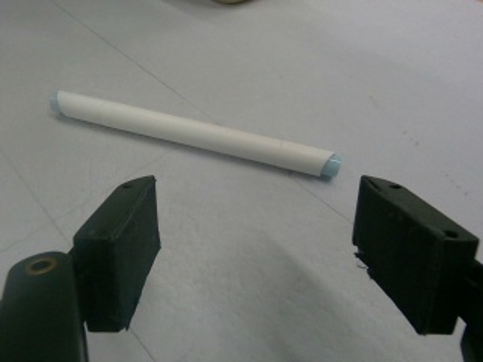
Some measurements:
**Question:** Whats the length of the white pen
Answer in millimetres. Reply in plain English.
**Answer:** In real life, the white pen is about 145 mm long.

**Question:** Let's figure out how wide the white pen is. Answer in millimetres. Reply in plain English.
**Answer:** The width across the white pen works out to 13 mm.

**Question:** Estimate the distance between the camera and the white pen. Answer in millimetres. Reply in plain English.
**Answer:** From the lens, the white pen is about 159 mm away.

